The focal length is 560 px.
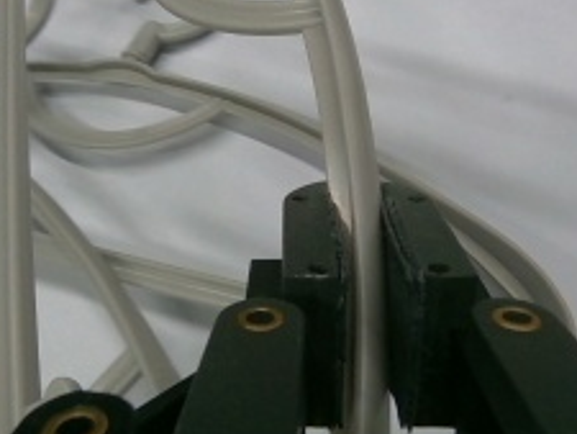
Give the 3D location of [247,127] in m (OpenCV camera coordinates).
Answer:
(-0.018, -0.040, 0.247)

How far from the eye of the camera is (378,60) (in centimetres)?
25.4

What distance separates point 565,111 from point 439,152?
0.175ft

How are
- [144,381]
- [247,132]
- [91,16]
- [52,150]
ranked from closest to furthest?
[144,381], [247,132], [52,150], [91,16]

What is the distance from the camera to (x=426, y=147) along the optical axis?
226 mm

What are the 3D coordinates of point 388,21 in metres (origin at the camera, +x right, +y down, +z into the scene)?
(0.048, -0.094, 0.264)

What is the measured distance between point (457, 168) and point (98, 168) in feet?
0.519

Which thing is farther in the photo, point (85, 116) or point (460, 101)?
point (85, 116)

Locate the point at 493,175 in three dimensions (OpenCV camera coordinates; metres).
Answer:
(0.080, -0.016, 0.214)

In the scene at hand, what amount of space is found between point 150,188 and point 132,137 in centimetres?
2.4

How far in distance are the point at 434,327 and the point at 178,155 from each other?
0.195 metres

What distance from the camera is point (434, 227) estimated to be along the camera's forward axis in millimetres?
85

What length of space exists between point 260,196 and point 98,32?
149 millimetres

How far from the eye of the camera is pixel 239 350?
0.065 m

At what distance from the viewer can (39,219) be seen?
0.774 ft

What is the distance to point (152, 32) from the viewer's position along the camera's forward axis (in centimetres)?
27.8

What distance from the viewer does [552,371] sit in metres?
0.060

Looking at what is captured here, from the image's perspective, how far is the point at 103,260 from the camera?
0.736 ft

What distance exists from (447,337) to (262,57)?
220 millimetres

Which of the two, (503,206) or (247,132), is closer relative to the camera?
(503,206)

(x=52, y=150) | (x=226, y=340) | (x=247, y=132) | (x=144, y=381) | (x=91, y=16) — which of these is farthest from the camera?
(x=91, y=16)

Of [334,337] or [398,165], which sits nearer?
[334,337]

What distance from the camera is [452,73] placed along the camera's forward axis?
24.2cm
